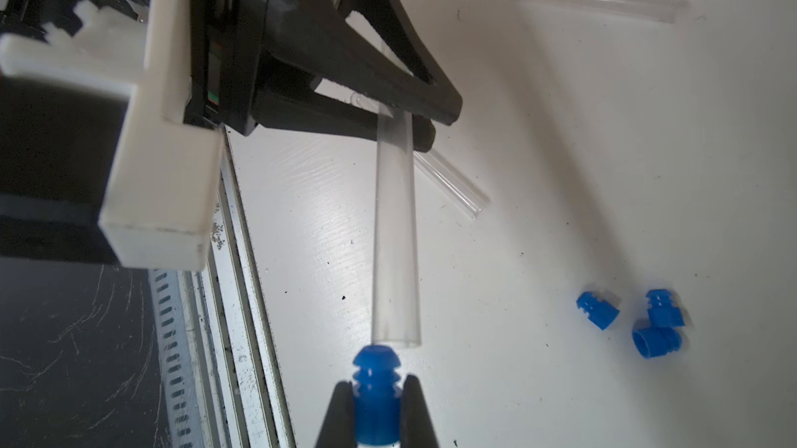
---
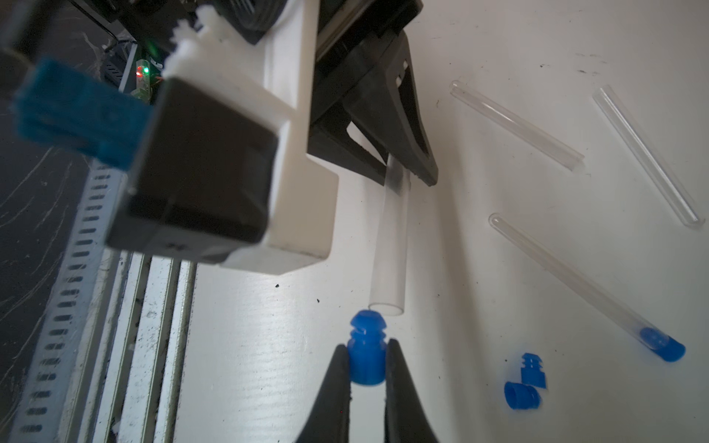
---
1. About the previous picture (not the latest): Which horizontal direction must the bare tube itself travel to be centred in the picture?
left
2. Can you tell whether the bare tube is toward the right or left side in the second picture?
right
